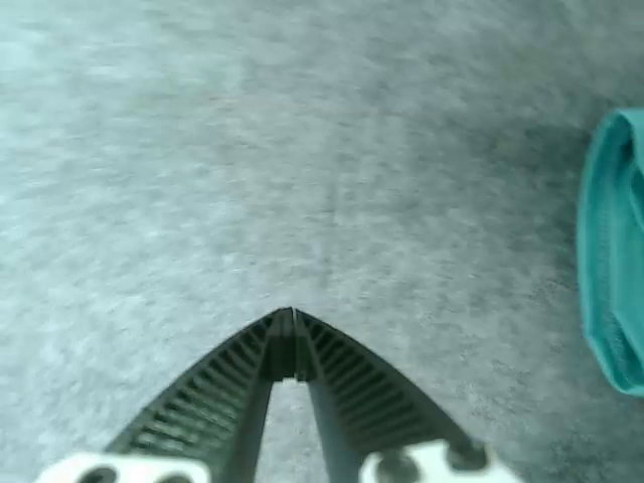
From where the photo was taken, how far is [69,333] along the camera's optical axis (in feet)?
0.79

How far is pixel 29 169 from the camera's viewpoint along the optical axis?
0.23 metres

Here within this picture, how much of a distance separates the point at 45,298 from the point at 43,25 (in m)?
0.13

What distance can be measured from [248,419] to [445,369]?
15.4cm

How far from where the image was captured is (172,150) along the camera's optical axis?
22.5 cm

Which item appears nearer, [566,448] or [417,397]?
[417,397]

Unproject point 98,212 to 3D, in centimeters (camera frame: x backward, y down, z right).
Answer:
(-23.1, -1.3, -10.8)

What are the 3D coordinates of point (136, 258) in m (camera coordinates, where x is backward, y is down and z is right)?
(-0.231, 0.010, -0.089)

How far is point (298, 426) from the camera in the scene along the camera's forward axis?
23.1 cm

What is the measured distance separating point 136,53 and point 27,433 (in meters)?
0.21

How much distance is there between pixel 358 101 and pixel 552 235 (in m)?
0.11

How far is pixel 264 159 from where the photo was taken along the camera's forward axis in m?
0.22

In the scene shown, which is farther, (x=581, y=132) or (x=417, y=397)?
(x=581, y=132)

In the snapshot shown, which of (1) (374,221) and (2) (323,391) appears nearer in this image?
(2) (323,391)

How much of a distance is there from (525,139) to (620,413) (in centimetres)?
14.1

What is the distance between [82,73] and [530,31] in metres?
0.21

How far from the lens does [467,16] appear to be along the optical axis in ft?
0.66

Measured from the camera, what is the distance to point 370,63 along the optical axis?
20.9cm

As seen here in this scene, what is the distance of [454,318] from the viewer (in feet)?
0.72

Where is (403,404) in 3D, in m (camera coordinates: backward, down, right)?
(-0.090, 0.033, 0.018)

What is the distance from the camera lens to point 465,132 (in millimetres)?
210
